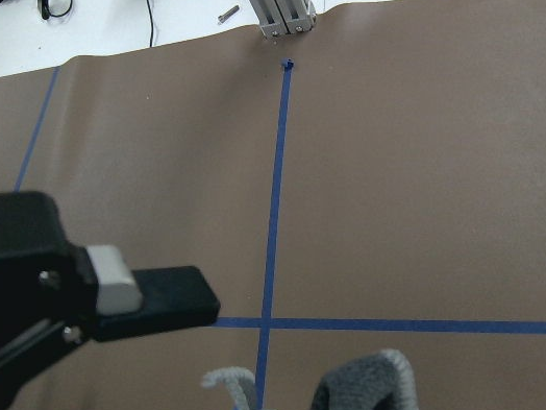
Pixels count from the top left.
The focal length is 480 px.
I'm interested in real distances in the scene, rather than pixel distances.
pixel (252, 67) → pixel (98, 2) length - 54.1 centimetres
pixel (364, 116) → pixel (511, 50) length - 17.0 centimetres
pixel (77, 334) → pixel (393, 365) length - 11.6 centimetres
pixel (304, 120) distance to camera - 57.1 centimetres
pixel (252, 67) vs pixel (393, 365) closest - pixel (393, 365)
